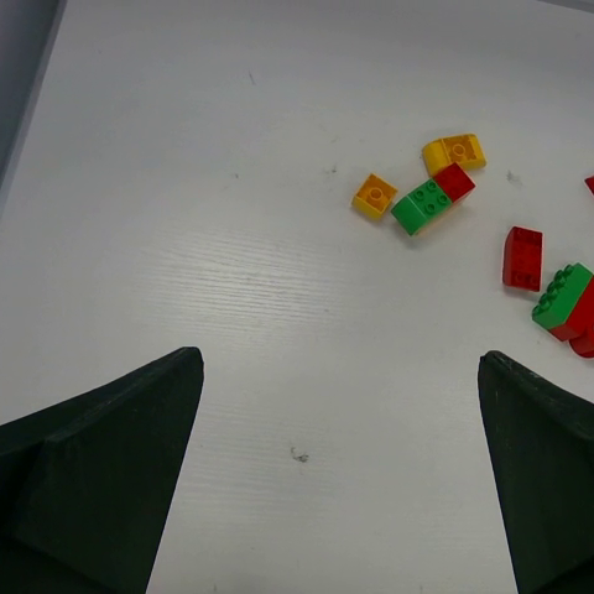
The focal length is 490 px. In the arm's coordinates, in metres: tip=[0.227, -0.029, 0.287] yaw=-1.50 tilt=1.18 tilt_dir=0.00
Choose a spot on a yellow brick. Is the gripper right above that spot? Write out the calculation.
Yellow brick: pixel (462, 149)
Spot straight below the gripper: (291, 416)
Offset right in the picture ~ 0.160 m
Offset up in the picture ~ 0.264 m
Picture right, in the arm's axes = (cos(yaw), sin(yaw)) = (cos(-1.50), sin(-1.50)) = (0.071, -0.997)
Picture up, in the arm's axes = (-sin(yaw), cos(yaw)) = (0.997, 0.071)
Move = offset right * picture right + offset up * picture up = 0.160 * (0.071, -0.997) + 0.264 * (0.997, 0.071) = (0.275, -0.141) m
New position = tip + move = (0.227, -0.029) + (0.275, -0.141) = (0.502, -0.170) m
Distance to move = sqrt(0.275**2 + (-0.141)**2) = 0.309 m
Lined up (within 0.02 m)? 0.309 >= 0.02, so no
